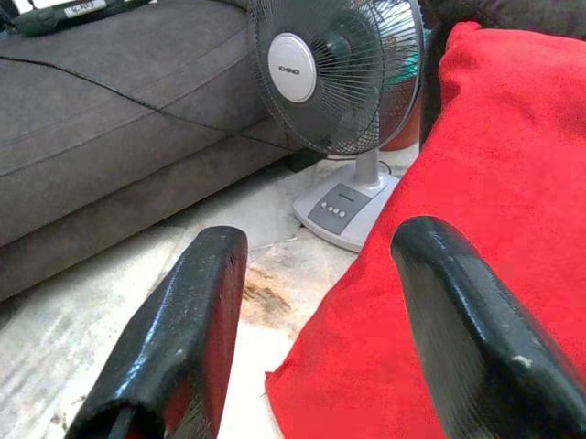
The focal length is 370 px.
> What margin of depth does the spot at x=16, y=45 have over the spot at x=364, y=345 in mm? Tell me briefly.
About 266 millimeters further away.
> Give me the depth of the spot at x=157, y=101. (in mm) Tell me briefly.
651 millimeters from the camera.
> What distance separates the spot at x=16, y=45 from the spot at x=157, y=101 in mm? Tell me briefly.
Around 267 millimeters.
> Please estimate how far the spot at x=364, y=345 lies from the spot at x=37, y=318. (in mm) Tell me briefly.
About 709 millimeters apart.
> Camera-to-spot at x=186, y=121 range in mm? Tell me briefly.
694 millimeters from the camera.
> Okay, the spot at x=37, y=318 versus the spot at x=225, y=192: which one's closer to the camera? Tell me briefly.
I'd say the spot at x=37, y=318.
> depth of the spot at x=127, y=14
(in mm) Tell me briefly.
Close to 731 millimeters.
